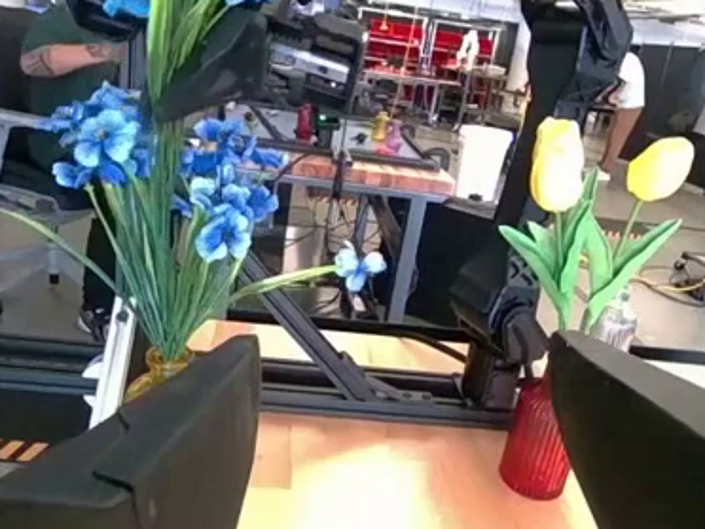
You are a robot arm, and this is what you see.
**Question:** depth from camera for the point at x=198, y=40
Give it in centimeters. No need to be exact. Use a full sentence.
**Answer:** From the viewpoint of this photo, the point at x=198, y=40 is 33 centimeters away.

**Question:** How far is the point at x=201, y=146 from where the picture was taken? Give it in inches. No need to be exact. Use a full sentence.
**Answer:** From where the picture was taken, the point at x=201, y=146 is about 13 inches away.

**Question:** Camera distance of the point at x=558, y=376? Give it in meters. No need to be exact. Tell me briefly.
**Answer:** The point at x=558, y=376 is at a depth of 0.10 meters.

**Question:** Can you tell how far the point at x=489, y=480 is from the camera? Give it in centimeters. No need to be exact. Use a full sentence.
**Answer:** Along the camera's viewing axis, the point at x=489, y=480 is 56 centimeters out.

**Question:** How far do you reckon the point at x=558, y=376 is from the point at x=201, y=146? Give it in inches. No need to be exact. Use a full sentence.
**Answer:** The vector from the point at x=558, y=376 to the point at x=201, y=146 has a length of 11 inches.

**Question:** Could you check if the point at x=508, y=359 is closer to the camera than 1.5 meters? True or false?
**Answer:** true

